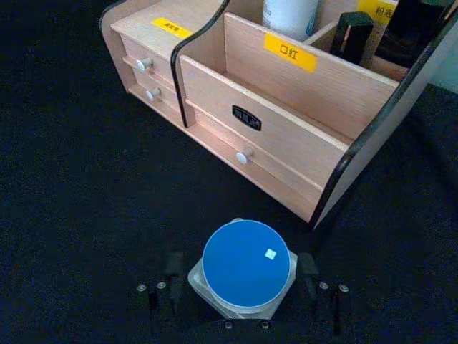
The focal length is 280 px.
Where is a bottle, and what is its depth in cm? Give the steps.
Location: (291, 17)
Opposite edges: (263, 20), (314, 20)
Size in the image = 314 - 263 = 51 px
Physical size ≈ 4.2 cm
Depth = focal length × physical size / size in the image = 280 × 4.2 / 51 = 23.1 cm
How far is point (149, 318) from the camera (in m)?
0.117
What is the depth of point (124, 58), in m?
0.318
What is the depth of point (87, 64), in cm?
39.7
